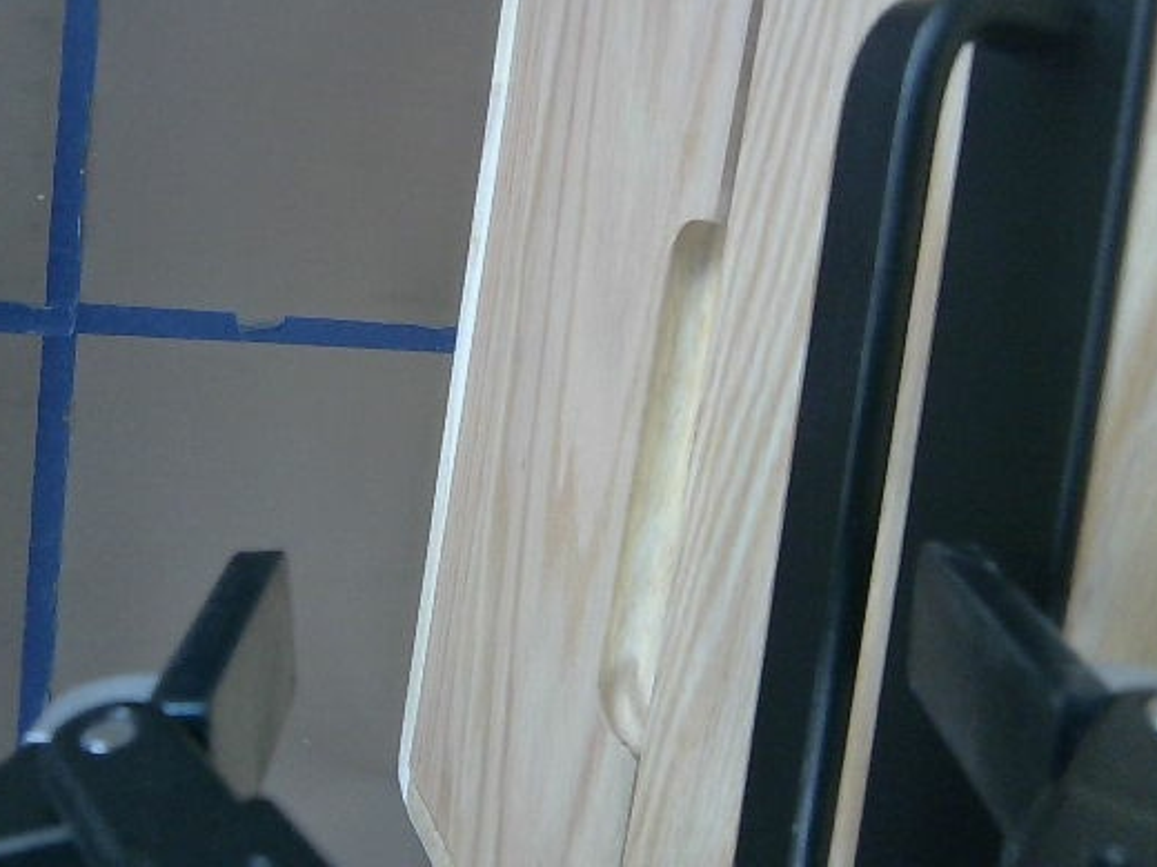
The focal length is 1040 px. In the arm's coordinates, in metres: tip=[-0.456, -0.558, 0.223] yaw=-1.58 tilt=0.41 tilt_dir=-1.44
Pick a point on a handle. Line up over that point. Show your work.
Handle: at (1057, 10)
Where the gripper would land: (320, 355)
Offset right in the image ≈ 0.059 m
Offset up in the image ≈ 0.084 m
Image right, in the arm's axes = (cos(yaw), sin(yaw)) = (cos(-1.58), sin(-1.58)) = (-0.009, -1.000)
Image up, in the arm's axes = (-sin(yaw), cos(yaw)) = (1.000, -0.009)
Move = offset right * image right + offset up * image up = 0.059 * (-0.009, -1.000) + 0.084 * (1.000, -0.009) = (0.083, -0.060) m
Target = tip + move = (-0.456, -0.558) + (0.083, -0.060) = (-0.373, -0.618) m
Distance to move = sqrt(0.083^2 + (-0.060)^2) = 0.102 m
Lined up before moving (within 0.02 m)? 0.102 >= 0.02, so no
